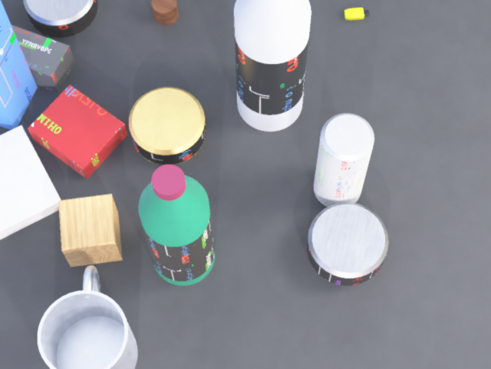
the box near <78, 131> physical width ... 8.7 cm
the can near <167, 125> depth (from camera) ... 106.3 cm
